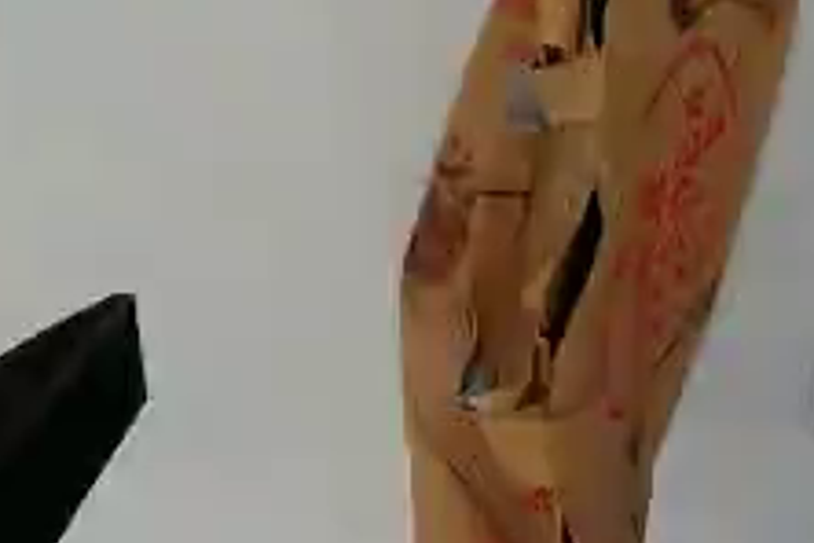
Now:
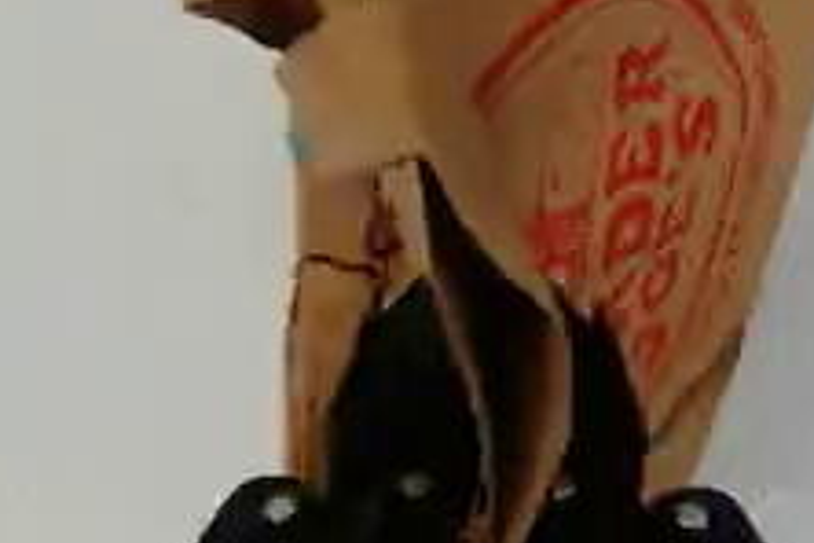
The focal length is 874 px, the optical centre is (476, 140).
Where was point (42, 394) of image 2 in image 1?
[210, 331]
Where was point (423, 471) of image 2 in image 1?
moved
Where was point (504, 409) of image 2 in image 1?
moved
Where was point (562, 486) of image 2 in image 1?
moved
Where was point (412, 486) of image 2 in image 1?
moved
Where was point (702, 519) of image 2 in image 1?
on the gripper
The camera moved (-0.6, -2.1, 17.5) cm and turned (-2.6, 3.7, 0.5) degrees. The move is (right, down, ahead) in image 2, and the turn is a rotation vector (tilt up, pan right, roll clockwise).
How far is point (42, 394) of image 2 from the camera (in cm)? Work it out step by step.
Same point in image 1: (210, 331)
Lens distortion: small
With the camera's turn undone = (210, 331) rotated by (2.6, -3.7, -0.5) degrees = (151, 296)
Parallax in x = 151 − 42 = 109 px
Pixels from centre = 151 − 476 = -325 px
Depth = (focal length × move right − pixels from centre × move ahead) / parallax = (874 × (-0.6) − (-325) × 17.5) / 109 = (-524.4 − (-5687.5)) / 109 = 5163.1 / 109 = 47.4 cm
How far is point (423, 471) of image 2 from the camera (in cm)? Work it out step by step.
Same point in image 1: it moved, so can't triangulate
Depth ≈ 12.5 cm
